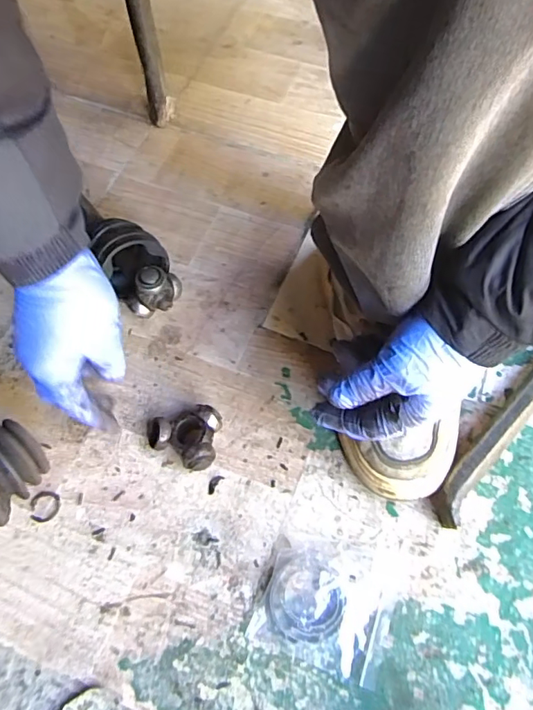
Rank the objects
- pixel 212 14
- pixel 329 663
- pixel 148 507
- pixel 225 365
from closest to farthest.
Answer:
pixel 329 663 < pixel 148 507 < pixel 225 365 < pixel 212 14

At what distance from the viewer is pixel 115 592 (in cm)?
44.0

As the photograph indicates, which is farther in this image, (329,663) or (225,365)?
(225,365)

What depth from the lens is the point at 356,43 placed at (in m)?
0.219

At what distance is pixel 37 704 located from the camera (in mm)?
405

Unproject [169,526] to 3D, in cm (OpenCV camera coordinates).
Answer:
(-8.8, 15.4, 46.6)

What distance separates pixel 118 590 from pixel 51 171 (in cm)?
33.7

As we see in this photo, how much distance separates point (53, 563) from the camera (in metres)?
0.452

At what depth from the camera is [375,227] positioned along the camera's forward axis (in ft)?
0.966

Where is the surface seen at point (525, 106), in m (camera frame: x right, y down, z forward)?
(0.105, -0.101, 0.210)

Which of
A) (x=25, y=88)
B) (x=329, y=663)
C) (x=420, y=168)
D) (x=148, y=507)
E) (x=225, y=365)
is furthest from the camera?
(x=225, y=365)

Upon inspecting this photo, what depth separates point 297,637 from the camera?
41.9 cm

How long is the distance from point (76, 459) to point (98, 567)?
103 mm

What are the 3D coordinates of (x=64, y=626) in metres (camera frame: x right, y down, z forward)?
(-0.168, 0.226, 0.430)

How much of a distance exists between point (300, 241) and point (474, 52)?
17.22 inches

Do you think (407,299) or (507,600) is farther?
(507,600)

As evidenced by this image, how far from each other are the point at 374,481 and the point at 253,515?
0.372ft

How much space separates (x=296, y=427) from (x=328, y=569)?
0.434 feet

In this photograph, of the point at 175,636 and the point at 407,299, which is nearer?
the point at 407,299

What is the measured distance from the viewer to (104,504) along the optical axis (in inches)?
18.68

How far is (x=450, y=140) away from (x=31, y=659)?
47.5 cm

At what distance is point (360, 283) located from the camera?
37.5cm

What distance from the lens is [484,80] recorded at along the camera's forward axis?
0.183m
